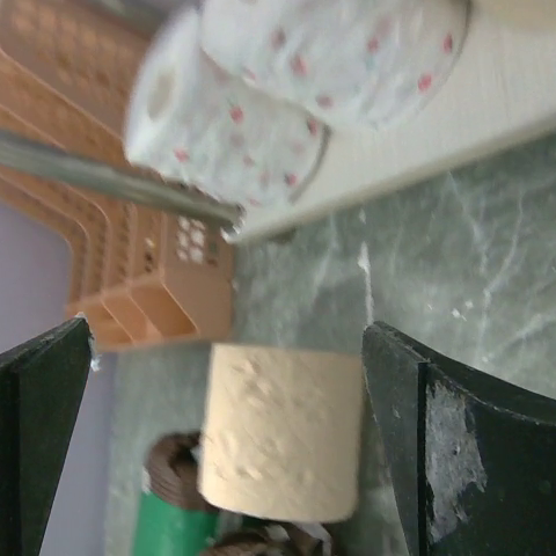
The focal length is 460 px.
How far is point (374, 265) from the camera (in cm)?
36.6
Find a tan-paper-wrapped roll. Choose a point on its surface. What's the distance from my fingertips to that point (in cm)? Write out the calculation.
Where the fingertips would meet: pixel (235, 326), depth ≈ 14.9 cm
Tan-paper-wrapped roll: pixel (284, 410), depth ≈ 29.2 cm
Forward = object depth - fingertip depth = 29.2 - 14.9 = 14.3 cm
Right of the fingertips ≈ 2.8 cm
Down from the fingertips ≈ 7.0 cm
Distance = √(forward² + right² + down²) = √(14.3² + 2.8² + 7.0²) = 16.2 cm
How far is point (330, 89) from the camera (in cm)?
26.0
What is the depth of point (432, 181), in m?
0.337
